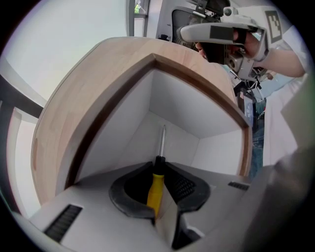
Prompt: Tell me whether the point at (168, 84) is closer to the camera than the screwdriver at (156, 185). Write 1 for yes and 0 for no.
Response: 1

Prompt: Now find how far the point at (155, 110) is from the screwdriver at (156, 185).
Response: 12.0 cm

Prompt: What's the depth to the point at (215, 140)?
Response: 9.0 cm

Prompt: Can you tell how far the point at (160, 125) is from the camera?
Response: 12.6 cm

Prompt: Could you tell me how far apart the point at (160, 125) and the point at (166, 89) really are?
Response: 6.6 cm

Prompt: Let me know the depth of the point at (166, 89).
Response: 7.1 cm

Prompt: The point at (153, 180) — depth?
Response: 9.6 cm

